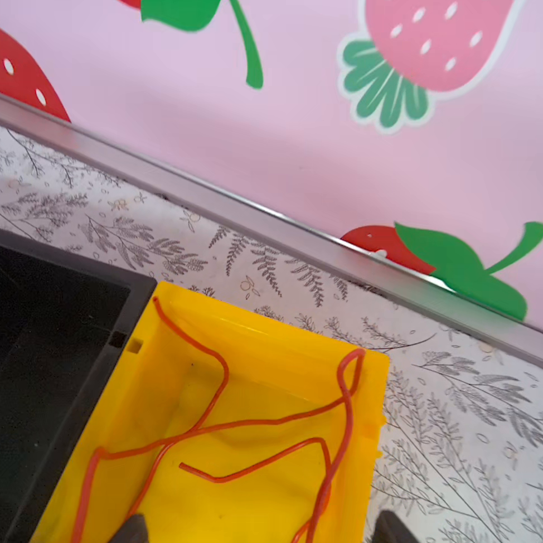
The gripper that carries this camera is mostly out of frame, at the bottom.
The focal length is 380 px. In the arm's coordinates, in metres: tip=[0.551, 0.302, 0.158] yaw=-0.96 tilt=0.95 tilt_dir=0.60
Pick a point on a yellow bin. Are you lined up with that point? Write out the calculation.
Yellow bin: at (218, 527)
Spot straight below the gripper: (256, 534)
Error right in the image ≈ -0.022 m
Error up in the image ≈ 0.003 m
Image right, in the arm's axes = (cos(yaw), sin(yaw)) = (cos(-0.96), sin(-0.96)) = (0.574, -0.819)
Image up, in the arm's axes = (-sin(yaw), cos(yaw)) = (0.819, 0.574)
Move = error right × image right + error up × image up = -0.022 × (0.574, -0.819) + 0.003 × (0.819, 0.574) = (-0.010, 0.020) m
New position = tip + move = (0.551, 0.302) + (-0.010, 0.020) = (0.541, 0.322) m
Length of the move = √((-0.010)² + 0.020²) = 0.022 m
Lined up (within 0.02 m)? 0.022 ≥ 0.02, so no
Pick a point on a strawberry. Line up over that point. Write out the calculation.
Strawberry: at (433, 42)
Spot straight below the gripper: (256, 534)
Error right in the image ≈ 0.084 m
Error up in the image ≈ 0.195 m
Image right, in the arm's axes = (cos(yaw), sin(yaw)) = (cos(-0.96), sin(-0.96)) = (0.574, -0.819)
Image up, in the arm's axes = (-sin(yaw), cos(yaw)) = (0.819, 0.574)
Move = error right × image right + error up × image up = 0.084 × (0.574, -0.819) + 0.195 × (0.819, 0.574) = (0.208, 0.043) m
New position = tip + move = (0.551, 0.302) + (0.208, 0.043) = (0.759, 0.345) m
Length of the move = √(0.208² + 0.043²) = 0.212 m
Already lined up (within 0.02 m)? 0.212 ≥ 0.02, so no
